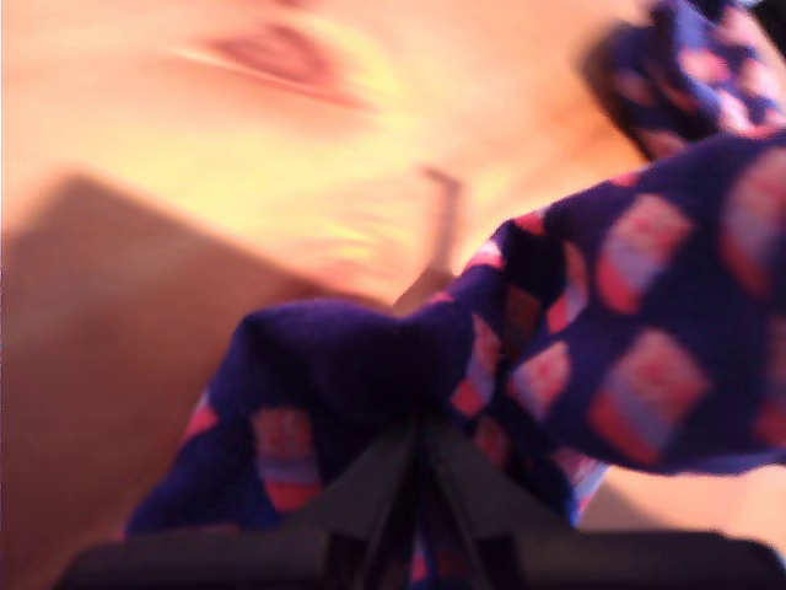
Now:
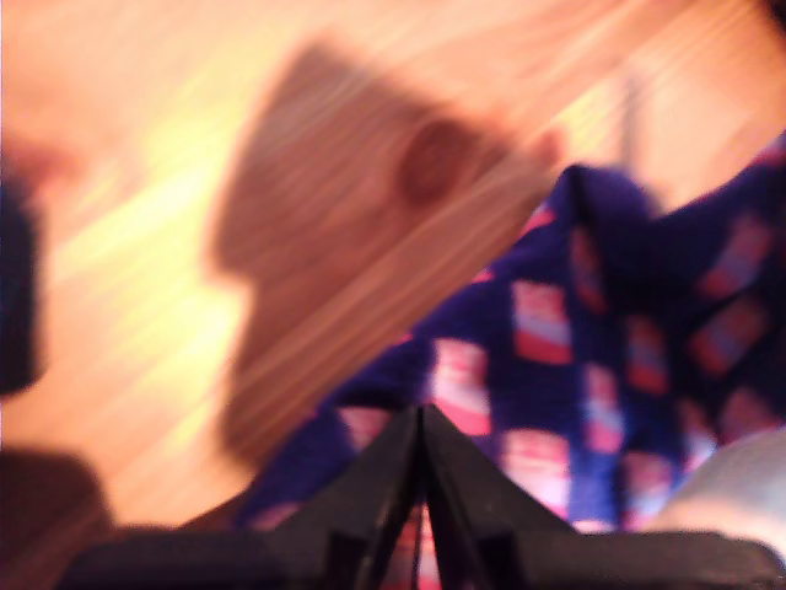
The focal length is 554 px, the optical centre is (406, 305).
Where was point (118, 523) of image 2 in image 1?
out of view
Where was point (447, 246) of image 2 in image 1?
hidden
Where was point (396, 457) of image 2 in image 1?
on the gripper
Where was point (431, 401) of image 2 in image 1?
moved
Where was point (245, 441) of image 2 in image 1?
out of view
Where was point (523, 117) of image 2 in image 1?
[406, 251]
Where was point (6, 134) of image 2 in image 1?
out of view
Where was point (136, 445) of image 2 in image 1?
out of view
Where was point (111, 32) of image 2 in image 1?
out of view
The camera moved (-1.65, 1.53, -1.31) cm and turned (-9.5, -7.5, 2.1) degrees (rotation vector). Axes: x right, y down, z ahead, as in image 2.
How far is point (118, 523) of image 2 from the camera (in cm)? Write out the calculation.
Same point in image 1: out of view, so can't triangulate
Depth ~ 11.7 cm
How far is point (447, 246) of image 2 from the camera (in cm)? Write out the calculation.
Same point in image 1: hidden, so can't triangulate
Depth ~ 15.9 cm
